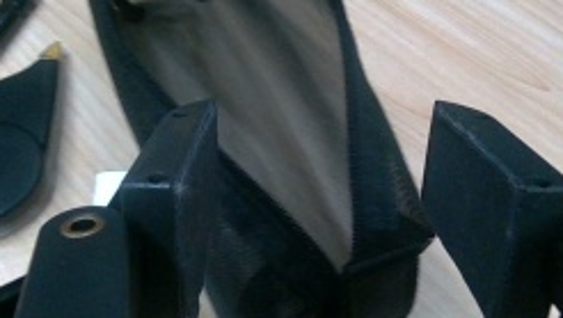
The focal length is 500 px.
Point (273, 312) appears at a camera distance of 13.9 cm.
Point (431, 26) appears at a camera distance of 28.6 cm.
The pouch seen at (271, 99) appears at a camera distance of 24.4 cm.
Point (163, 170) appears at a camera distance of 7.4 cm.
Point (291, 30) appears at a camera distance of 27.2 cm.
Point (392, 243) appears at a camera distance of 12.8 cm.
